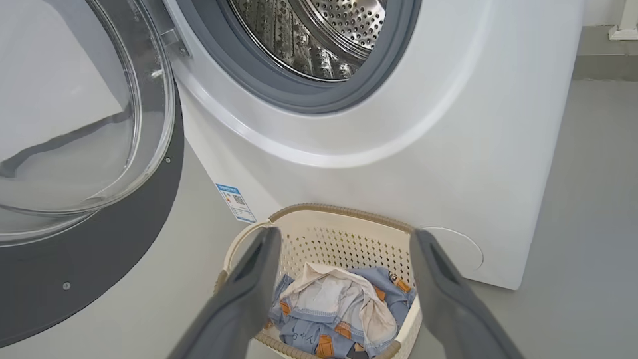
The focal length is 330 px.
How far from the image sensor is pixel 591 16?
83.9cm

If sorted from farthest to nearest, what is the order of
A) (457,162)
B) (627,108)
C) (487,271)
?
(627,108), (487,271), (457,162)

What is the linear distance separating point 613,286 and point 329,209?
16.46 inches

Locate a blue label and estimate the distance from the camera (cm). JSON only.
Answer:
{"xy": [235, 202], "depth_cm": 68.8}

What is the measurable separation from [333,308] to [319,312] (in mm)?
20

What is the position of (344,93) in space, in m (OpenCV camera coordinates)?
(0.031, -0.102, 0.393)

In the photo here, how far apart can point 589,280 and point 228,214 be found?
2.310ft

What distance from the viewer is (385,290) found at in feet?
1.580

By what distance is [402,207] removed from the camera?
1.456 feet

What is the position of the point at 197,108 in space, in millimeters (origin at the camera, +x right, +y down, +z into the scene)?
(-193, -113, 531)

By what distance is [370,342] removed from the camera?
39.7 cm

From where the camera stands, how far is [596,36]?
0.840m

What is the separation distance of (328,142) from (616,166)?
57.5 cm

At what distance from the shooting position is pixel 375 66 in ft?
1.140

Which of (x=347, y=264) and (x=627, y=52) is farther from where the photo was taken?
(x=627, y=52)

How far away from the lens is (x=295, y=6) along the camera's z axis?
52.7 cm

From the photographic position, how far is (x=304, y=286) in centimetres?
47.6

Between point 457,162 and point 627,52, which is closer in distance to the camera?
point 457,162
